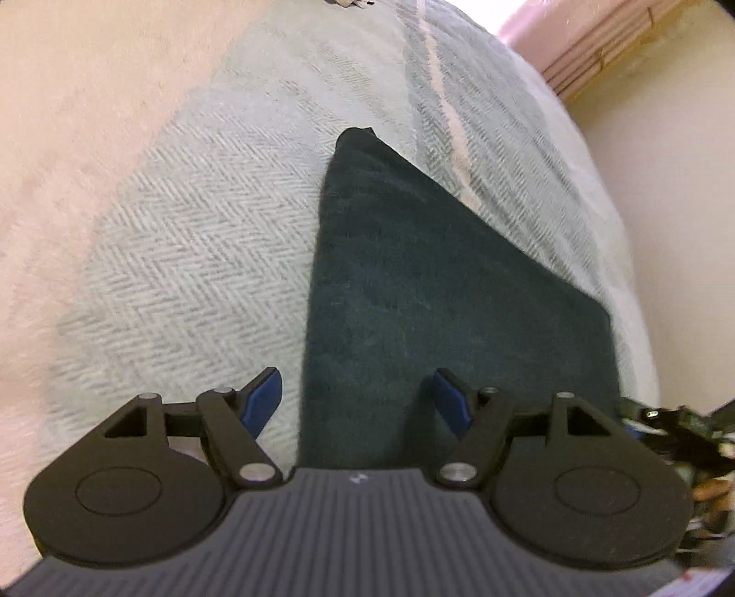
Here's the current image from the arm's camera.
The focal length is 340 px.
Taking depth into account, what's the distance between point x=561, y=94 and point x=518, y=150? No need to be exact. 1.70 meters.
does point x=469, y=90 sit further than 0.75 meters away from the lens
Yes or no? No.
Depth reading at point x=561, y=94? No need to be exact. 1.50 meters.
